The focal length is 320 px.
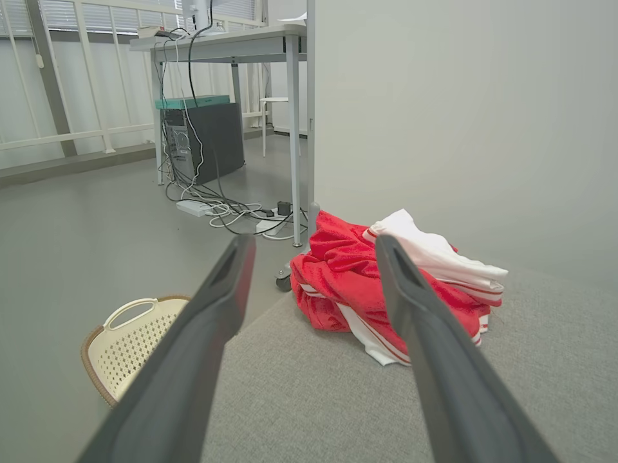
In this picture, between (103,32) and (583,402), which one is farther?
(103,32)

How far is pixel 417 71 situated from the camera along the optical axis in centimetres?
69.8

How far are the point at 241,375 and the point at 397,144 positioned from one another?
671 millimetres

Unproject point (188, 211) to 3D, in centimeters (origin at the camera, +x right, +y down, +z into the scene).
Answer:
(-63.2, -10.5, 169.1)

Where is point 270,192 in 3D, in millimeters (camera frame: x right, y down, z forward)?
(-222, -225, 1855)

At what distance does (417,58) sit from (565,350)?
2.111 ft

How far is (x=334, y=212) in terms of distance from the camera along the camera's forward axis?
101.1cm

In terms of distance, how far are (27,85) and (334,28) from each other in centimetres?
223.1

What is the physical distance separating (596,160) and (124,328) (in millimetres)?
1039

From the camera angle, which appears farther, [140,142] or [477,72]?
[140,142]

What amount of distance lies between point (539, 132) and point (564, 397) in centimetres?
54.5

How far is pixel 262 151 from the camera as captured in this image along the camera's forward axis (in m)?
2.771

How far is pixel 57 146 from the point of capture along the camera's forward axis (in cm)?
224.4

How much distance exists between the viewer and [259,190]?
188.4 cm

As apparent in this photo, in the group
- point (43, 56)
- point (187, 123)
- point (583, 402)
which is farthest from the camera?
point (43, 56)

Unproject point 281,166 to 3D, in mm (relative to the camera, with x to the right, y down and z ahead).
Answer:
(-200, -480, 2334)

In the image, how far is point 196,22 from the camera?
1.215 m

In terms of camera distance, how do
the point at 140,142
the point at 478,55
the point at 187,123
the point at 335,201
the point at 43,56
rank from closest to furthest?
the point at 478,55
the point at 335,201
the point at 187,123
the point at 43,56
the point at 140,142

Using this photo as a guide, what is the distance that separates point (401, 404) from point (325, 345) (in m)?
0.095

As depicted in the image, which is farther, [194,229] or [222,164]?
[222,164]

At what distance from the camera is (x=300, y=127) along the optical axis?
47.92 inches

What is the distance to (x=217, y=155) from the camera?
6.650ft

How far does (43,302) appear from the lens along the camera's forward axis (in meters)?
1.099
